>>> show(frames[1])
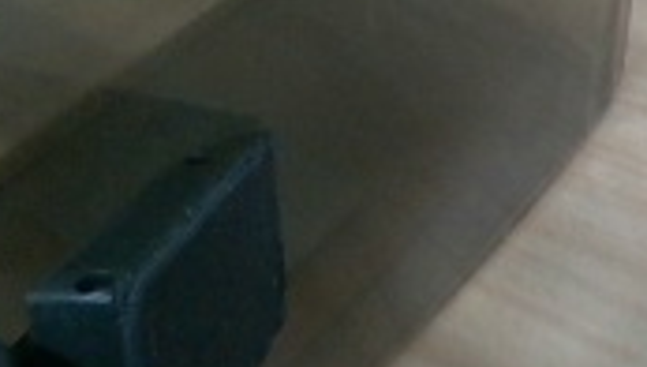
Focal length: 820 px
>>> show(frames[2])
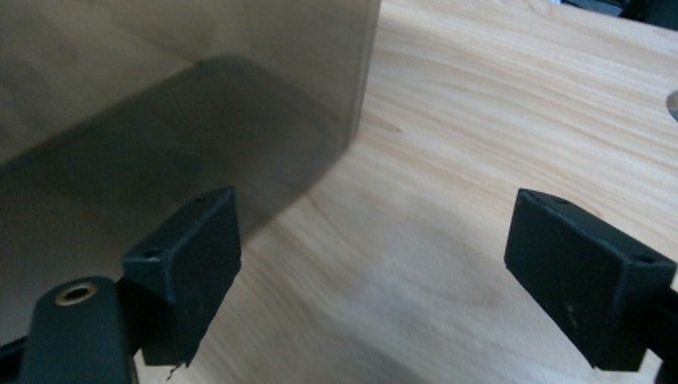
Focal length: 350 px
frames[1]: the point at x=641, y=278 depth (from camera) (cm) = 15.8
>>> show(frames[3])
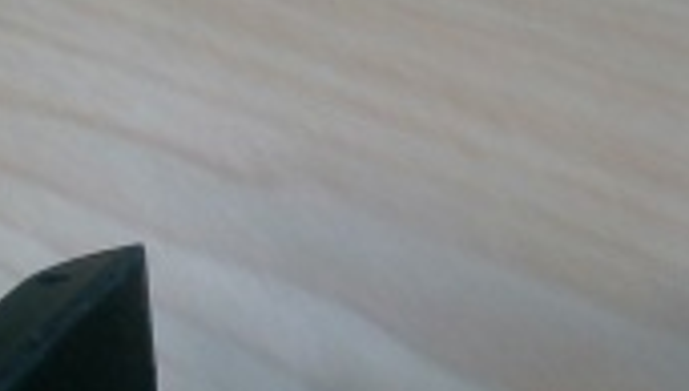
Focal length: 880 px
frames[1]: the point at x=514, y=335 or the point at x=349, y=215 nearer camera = point at x=349, y=215
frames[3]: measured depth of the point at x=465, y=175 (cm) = 14.6
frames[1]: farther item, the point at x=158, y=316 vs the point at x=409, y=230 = point at x=409, y=230
